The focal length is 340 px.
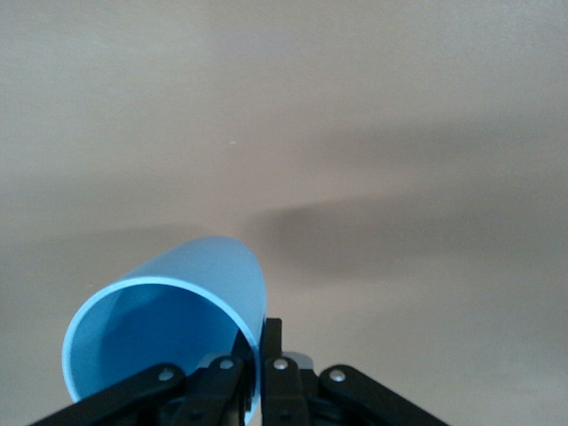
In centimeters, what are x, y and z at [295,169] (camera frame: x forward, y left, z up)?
(29.1, -0.8, 3.8)

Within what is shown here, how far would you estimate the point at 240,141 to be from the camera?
0.283 m

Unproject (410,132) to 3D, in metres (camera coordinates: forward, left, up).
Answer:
(0.281, -0.102, 0.067)

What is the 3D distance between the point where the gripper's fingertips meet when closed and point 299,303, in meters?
0.178

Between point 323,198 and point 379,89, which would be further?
point 323,198

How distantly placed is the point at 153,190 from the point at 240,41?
143 millimetres

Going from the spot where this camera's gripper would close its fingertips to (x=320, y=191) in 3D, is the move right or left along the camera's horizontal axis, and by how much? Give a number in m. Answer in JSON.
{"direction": "right", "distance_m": 0.041}

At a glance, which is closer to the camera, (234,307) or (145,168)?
(234,307)

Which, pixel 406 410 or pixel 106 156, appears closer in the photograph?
pixel 406 410

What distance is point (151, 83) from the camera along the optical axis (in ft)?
0.878

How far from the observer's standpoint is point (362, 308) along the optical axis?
0.340m

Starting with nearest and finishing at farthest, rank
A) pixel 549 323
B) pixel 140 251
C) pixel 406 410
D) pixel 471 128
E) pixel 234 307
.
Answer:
pixel 406 410 < pixel 234 307 < pixel 471 128 < pixel 140 251 < pixel 549 323

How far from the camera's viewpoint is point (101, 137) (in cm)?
28.2

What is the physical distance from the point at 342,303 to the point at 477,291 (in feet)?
0.433

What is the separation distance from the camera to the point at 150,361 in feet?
0.571

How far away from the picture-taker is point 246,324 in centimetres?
13.0

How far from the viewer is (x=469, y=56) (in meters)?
0.261

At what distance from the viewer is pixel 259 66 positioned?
26.3 cm

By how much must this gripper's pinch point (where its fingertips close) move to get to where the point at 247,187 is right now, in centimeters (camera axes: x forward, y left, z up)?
(13.3, 2.3, 8.3)

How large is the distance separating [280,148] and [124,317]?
175 millimetres

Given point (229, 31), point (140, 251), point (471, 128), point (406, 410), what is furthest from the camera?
point (140, 251)

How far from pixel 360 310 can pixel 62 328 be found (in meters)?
0.305

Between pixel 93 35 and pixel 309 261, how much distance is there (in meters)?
0.253

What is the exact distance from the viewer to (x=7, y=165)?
0.954 feet

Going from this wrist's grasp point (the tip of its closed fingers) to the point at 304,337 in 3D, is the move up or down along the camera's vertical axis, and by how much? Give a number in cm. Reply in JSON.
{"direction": "down", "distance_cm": 6.7}

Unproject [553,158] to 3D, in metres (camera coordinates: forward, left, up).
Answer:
(0.288, -0.226, 0.047)

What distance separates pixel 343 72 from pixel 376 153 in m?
0.071
